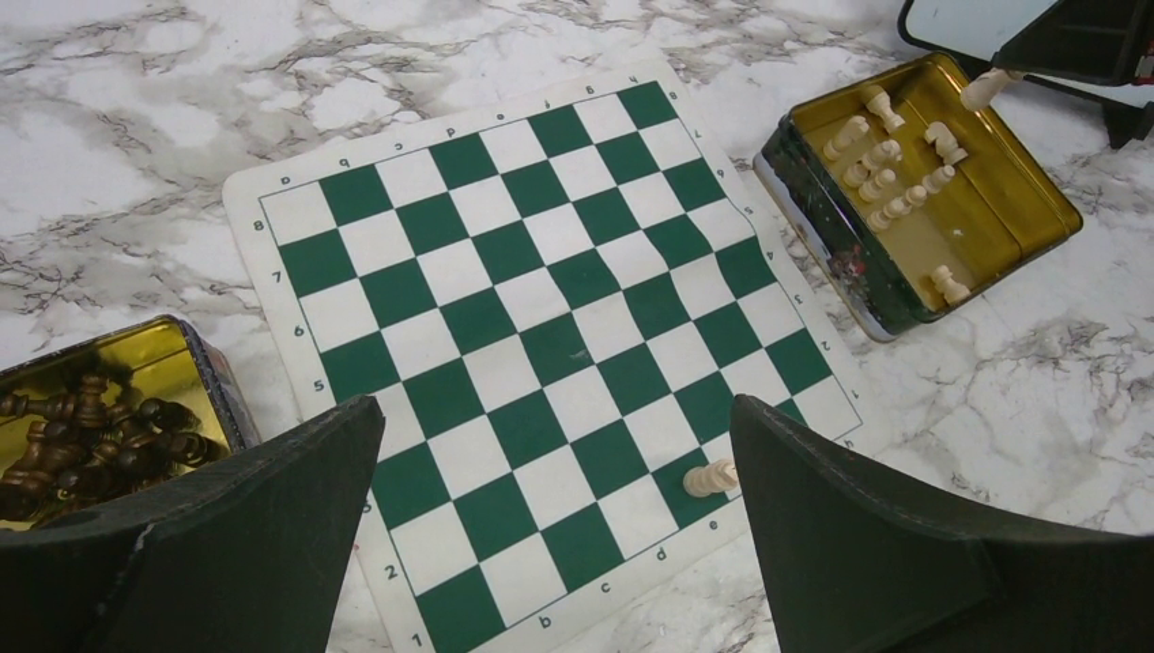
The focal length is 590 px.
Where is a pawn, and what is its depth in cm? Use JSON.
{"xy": [871, 189], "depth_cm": 44.2}
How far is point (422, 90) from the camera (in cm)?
41.4
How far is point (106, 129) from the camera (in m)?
0.36
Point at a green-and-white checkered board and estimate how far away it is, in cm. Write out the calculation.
Position in the image: (515, 275)
Edges: (474, 112), (655, 584)
Size in pixels = √((655 − 474)² + (584 − 112)²) = 506 px
True size ≈ 33.1 cm
Distance from the camera = focal length × true size / size in pixels = 590 × 33.1 / 506 = 38.6 cm
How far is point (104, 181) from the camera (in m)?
0.35
